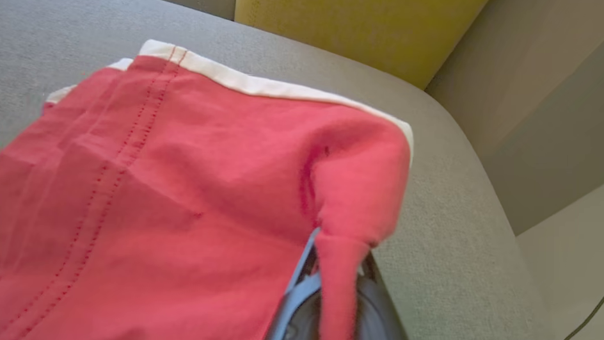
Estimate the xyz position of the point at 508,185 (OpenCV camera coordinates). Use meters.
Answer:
(0.283, 0.020, 0.408)

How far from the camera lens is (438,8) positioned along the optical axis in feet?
1.27

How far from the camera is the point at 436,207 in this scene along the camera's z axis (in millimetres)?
270

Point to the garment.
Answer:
[165, 208]

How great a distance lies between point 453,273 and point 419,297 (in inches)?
1.76

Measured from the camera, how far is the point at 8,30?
0.810 ft

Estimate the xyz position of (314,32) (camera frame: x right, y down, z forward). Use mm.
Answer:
(17, -170, 418)

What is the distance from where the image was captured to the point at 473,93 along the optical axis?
0.44m

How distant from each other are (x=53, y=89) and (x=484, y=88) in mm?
462

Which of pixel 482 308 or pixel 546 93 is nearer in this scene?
pixel 482 308

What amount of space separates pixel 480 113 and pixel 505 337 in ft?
1.05

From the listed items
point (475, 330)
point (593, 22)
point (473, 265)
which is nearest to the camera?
point (475, 330)

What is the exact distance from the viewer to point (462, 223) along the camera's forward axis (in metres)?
0.27

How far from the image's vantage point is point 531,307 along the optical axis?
0.748 ft

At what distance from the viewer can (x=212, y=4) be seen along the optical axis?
1.606ft

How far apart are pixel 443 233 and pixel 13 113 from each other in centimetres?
30.0

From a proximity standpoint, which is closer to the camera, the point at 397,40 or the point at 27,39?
the point at 27,39

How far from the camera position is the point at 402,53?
42.7cm
